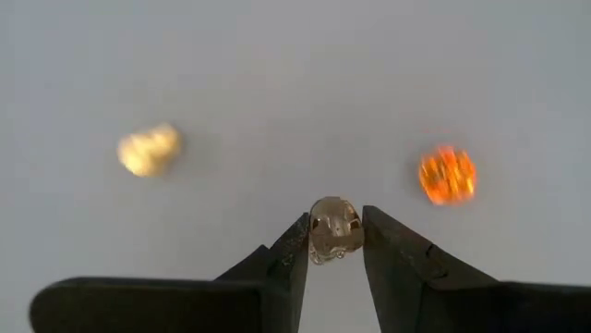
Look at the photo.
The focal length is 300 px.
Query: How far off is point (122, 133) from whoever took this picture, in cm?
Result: 13.3 cm.
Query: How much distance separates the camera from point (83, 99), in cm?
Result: 13.2 cm.
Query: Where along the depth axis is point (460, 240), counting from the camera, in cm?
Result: 14.0 cm.
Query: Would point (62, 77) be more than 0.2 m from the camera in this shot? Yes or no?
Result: No.
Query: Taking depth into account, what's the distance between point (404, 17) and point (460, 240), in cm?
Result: 10.6 cm.
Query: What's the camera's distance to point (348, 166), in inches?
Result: 5.4 in.
